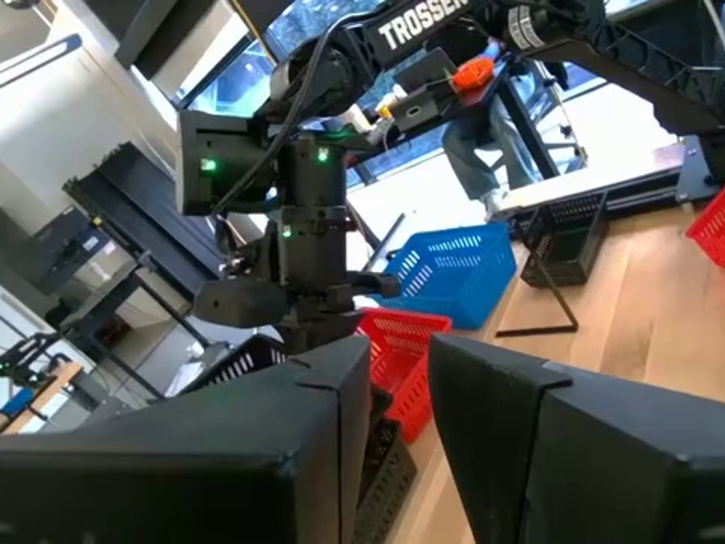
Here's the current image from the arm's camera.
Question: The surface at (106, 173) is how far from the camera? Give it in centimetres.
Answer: Approx. 335.8 cm.

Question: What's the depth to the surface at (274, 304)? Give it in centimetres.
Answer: Approx. 36.4 cm.

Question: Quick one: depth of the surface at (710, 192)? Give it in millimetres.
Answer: Approx. 589 mm.

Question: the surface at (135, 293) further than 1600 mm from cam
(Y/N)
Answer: Y.

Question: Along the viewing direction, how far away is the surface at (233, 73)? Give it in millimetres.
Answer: Approx. 3251 mm.

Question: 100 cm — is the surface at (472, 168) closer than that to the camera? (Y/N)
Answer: N.

